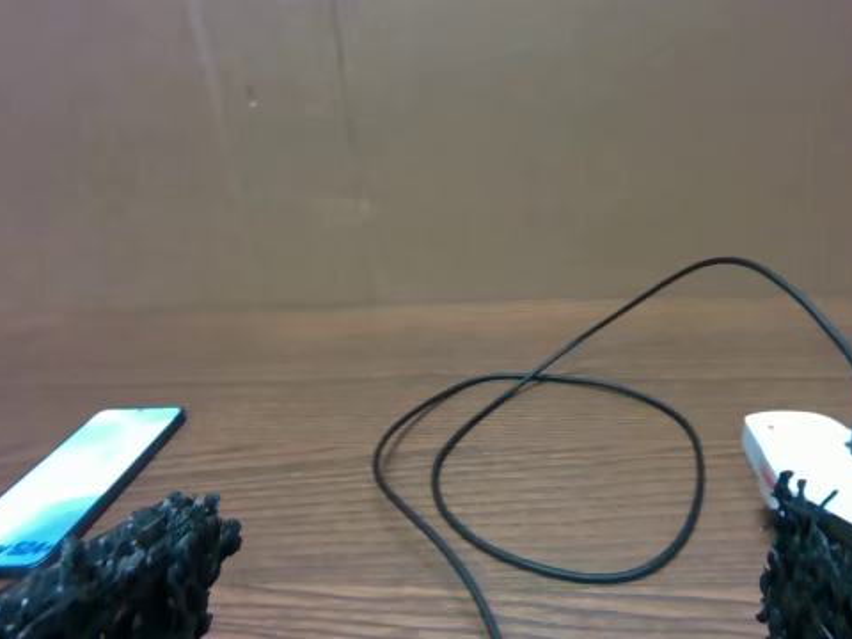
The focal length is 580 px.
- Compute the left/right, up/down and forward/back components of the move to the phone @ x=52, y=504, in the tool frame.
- left 29.1 centimeters, down 19.3 centimeters, forward 21.1 centimeters
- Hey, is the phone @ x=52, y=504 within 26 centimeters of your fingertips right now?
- no
